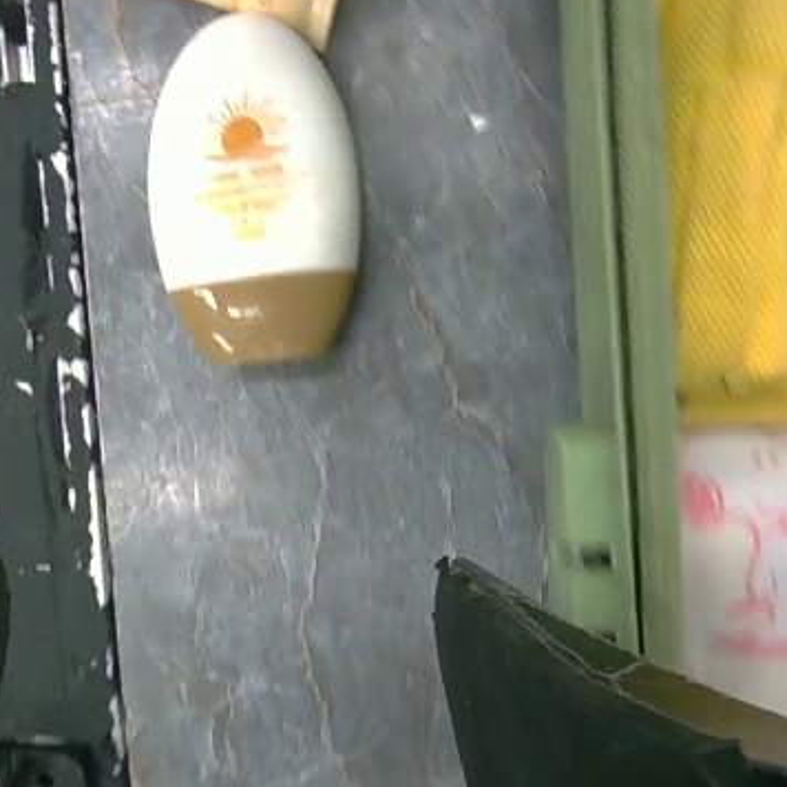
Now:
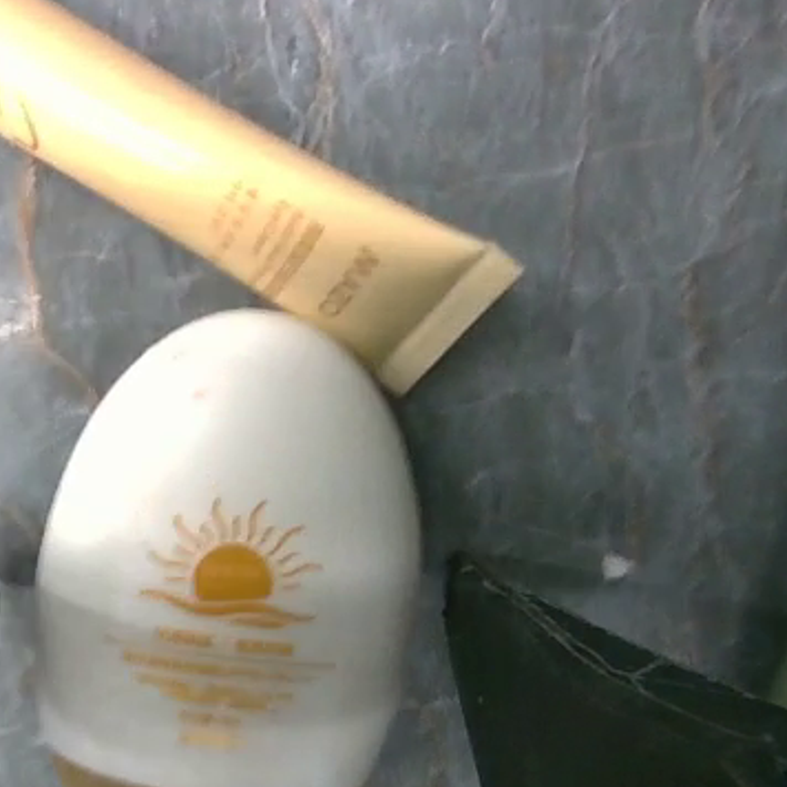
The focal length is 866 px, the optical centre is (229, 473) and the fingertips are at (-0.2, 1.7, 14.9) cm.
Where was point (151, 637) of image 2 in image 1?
[207, 183]
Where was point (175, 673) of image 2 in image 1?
[223, 198]
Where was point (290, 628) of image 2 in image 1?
[277, 155]
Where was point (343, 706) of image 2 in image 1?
[321, 197]
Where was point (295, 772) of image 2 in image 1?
[304, 247]
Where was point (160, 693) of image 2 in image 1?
[218, 213]
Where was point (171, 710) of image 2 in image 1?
[226, 221]
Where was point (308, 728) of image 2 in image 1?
[303, 215]
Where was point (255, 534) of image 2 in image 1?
[247, 108]
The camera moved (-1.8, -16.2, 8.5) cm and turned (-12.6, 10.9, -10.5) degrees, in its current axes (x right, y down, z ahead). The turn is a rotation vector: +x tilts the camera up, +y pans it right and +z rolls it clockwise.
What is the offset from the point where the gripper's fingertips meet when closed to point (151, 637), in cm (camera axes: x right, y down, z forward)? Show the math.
Same point in image 1: (207, 183)
Lens distortion: small
Without the rotation = (207, 183) rotated by (12.6, -10.9, 10.5) degrees = (108, -72)
Shift in y = -72 - 637 = -709 px
Pixels from centre = -72 - 473 = -545 px
Depth = (focal length × move down - pixels from centre × move ahead) / shift = (866 × (-16.2) - (-545) × 8.5) / (-709) = (-14029.2 - (-4632.5)) / (-709) = -9396.7 / (-709) = 13.3 cm
Right of the camera = (x - centre x) × depth / focal length = (151 - 229) × 13.3 / 866 = -1.2 cm
Down from the camera = (y - centre y) × depth / focal length = (637 - 473) × 13.3 / 866 = 2.5 cm
Offset = (right, down, depth) - fingertips = (-1.2, 2.5, 13.3) - (-0.2, 1.7, 14.9) = (-1.0, 0.8, -1.6) cm
Between the fingers? yes
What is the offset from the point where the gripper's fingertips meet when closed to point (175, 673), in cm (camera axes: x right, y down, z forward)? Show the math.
Same point in image 1: (223, 198)
Lens distortion: small
Without the rotation = (223, 198) rotated by (12.6, -10.9, 10.5) degrees = (123, -49)
Shift in y = -49 - 673 = -722 px
Pixels from centre = -49 - 473 = -522 px
Depth = (focal length × move down - pixels from centre × move ahead) / shift = (866 × (-16.2) - (-522) × 8.5) / (-722) = (-14029.2 - (-4437)) / (-722) = -9592.2 / (-722) = 13.3 cm
Right of the camera = (x - centre x) × depth / focal length = (175 - 229) × 13.3 / 866 = -0.8 cm
Down from the camera = (y - centre y) × depth / focal length = (673 - 473) × 13.3 / 866 = 3.1 cm
Offset = (right, down, depth) - fingertips = (-0.8, 3.1, 13.3) - (-0.2, 1.7, 14.9) = (-0.6, 1.4, -1.6) cm
Between the fingers? yes
